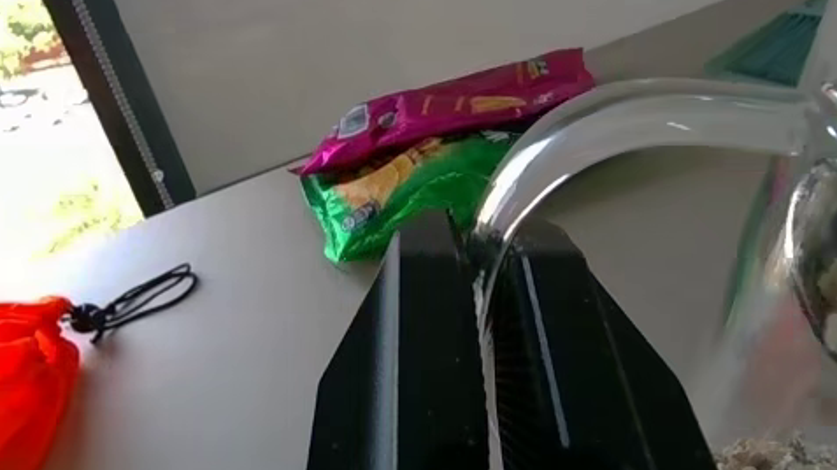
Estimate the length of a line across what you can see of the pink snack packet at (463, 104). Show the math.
True size ≈ 18.2 cm
Edge pixels: (320, 144), (586, 71)
Size in pixels = √((586 − 320)² + (144 − 71)²) = 276 px
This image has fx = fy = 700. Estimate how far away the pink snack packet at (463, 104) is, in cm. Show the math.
Depth = focal length × true size ÷ size in pixels = 700 × 18.2 ÷ 276 = 46.2 cm
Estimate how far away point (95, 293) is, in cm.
42.6
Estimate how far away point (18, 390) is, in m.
0.29
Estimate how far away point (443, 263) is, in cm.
7.6
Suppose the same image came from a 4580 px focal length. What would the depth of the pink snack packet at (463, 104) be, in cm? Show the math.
Depth = focal length × true size ÷ size in pixels = 4580 × 18.2 ÷ 276 = 302.0 cm
